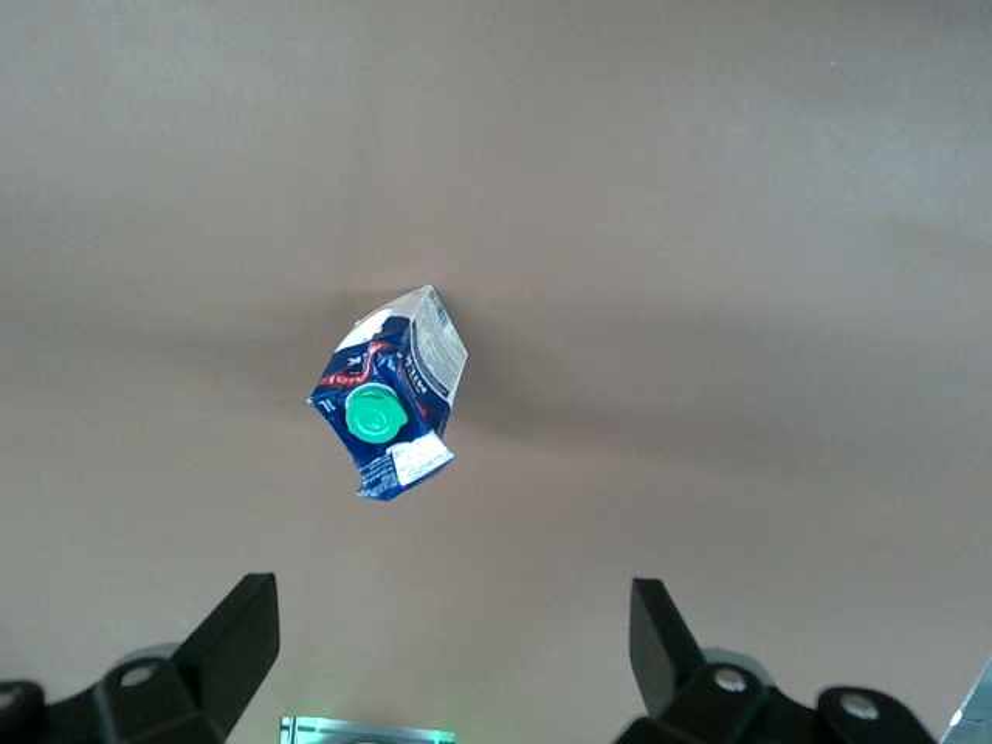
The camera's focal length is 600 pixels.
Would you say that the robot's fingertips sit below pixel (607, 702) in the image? no
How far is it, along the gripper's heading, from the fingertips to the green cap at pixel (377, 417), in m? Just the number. 0.186
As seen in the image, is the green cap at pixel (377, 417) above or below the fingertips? above
